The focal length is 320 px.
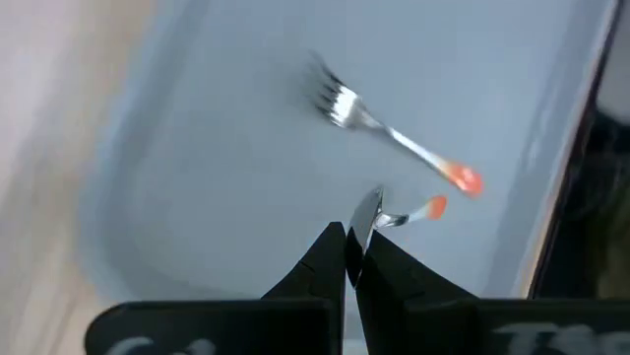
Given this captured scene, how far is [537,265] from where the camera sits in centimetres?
35.4

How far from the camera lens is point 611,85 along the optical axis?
376 millimetres

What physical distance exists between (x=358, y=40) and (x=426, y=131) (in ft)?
0.29

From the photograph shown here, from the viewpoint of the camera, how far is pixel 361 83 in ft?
0.72

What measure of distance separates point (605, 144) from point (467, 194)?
0.24 metres

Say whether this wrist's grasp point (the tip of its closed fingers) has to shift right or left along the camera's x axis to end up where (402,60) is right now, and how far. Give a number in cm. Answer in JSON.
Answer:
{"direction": "right", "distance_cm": 5.2}

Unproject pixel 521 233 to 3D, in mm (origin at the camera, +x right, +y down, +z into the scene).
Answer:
(213, 55, 331)

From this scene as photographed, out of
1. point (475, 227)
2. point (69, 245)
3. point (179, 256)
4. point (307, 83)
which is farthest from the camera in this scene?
point (475, 227)

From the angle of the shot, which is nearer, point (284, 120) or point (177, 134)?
point (177, 134)

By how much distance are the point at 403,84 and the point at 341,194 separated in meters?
0.10

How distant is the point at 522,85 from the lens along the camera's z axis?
11.98 inches

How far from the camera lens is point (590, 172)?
37.7cm

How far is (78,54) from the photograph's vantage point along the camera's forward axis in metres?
0.15

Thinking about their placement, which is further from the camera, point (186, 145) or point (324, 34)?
point (324, 34)

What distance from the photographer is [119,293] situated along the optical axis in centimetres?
16.1

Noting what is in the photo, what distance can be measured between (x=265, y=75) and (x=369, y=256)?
142mm

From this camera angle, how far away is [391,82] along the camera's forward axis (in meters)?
0.23

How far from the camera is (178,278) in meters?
0.17

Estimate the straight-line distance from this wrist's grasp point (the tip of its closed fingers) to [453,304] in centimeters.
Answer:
7.0

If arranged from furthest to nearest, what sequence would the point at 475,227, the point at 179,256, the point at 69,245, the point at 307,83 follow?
the point at 475,227, the point at 307,83, the point at 179,256, the point at 69,245

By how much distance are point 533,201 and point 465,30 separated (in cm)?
19.5

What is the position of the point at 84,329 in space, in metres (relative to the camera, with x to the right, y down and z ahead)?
(-0.117, 0.074, 0.157)

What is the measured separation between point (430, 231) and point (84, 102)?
248mm

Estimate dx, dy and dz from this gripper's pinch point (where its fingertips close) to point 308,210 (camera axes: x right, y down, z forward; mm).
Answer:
(-16, 0, 97)

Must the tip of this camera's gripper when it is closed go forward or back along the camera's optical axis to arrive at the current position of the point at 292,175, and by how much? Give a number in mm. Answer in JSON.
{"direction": "forward", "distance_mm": 91}

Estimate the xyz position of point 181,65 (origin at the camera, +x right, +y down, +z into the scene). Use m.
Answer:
(-0.071, -0.060, 0.165)

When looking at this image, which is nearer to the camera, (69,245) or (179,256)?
(69,245)
